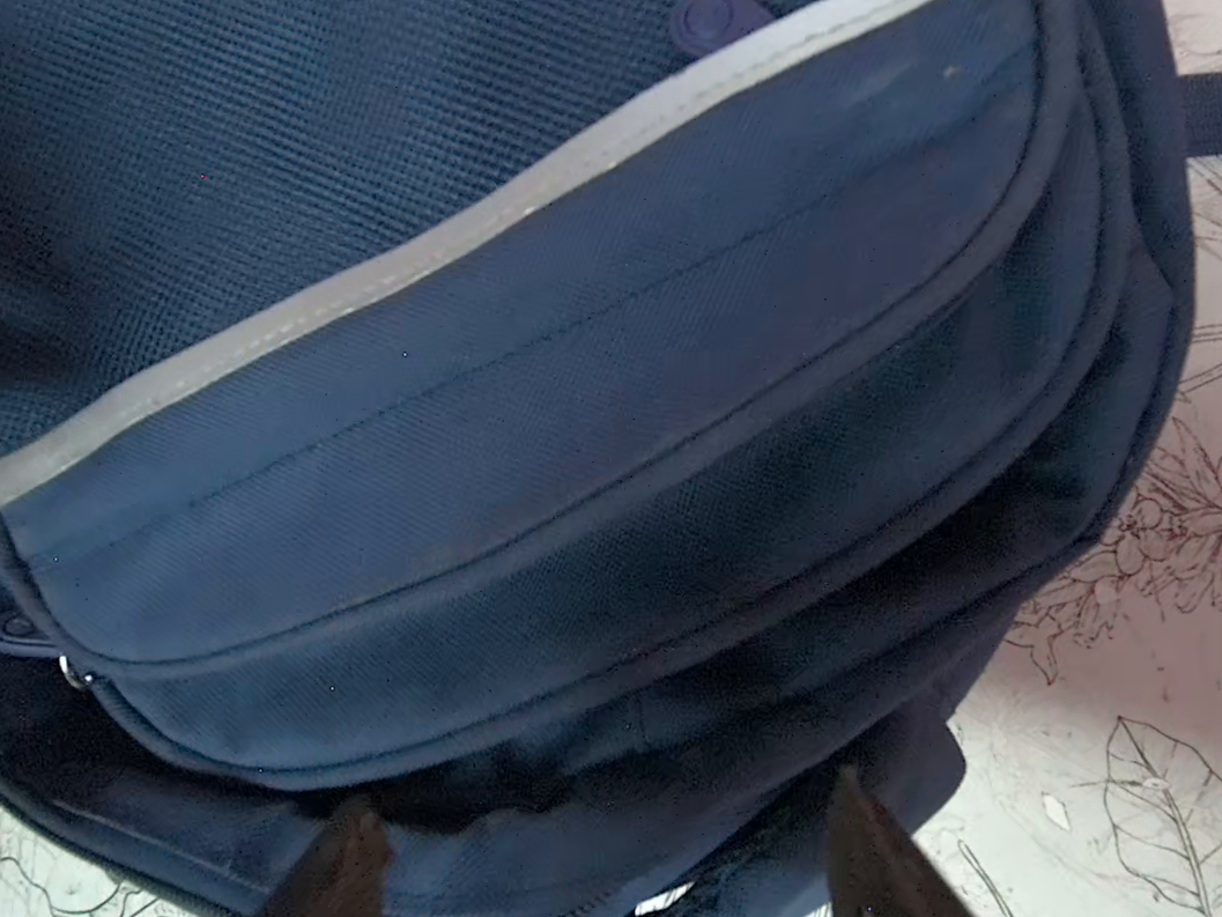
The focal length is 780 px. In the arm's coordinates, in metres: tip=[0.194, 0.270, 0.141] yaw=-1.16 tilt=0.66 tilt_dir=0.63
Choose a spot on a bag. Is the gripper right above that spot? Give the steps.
Bag: pixel (490, 159)
Going straight down, the gripper lands at: (644, 732)
Error right in the picture ≈ -0.023 m
Error up in the picture ≈ 0.096 m
Picture right, in the arm's axes = (cos(yaw), sin(yaw)) = (cos(-1.16), sin(-1.16)) = (0.399, -0.917)
Picture up, in the arm's axes = (-sin(yaw), cos(yaw)) = (0.917, 0.399)
Move = error right * picture right + error up * picture up = -0.023 * (0.399, -0.917) + 0.096 * (0.917, 0.399) = (0.079, 0.059) m
New position = tip + move = (0.194, 0.270) + (0.079, 0.059) = (0.273, 0.329) m
Distance to move = sqrt(0.079^2 + 0.059^2) = 0.099 m
Lined up (within 0.02 m)? 0.099 >= 0.02, so no
